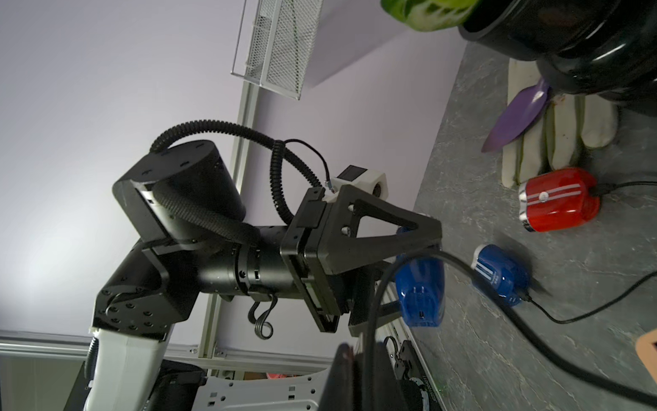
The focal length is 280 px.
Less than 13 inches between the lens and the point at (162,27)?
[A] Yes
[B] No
[B]
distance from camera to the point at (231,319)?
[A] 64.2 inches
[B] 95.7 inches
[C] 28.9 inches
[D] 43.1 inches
[C]
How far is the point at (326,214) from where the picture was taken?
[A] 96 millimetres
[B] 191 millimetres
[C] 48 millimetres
[B]
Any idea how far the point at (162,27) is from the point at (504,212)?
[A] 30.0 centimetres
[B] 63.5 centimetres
[B]
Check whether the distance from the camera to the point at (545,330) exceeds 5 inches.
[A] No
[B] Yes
[B]
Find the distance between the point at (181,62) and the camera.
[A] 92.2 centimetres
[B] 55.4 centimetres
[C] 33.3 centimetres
[B]
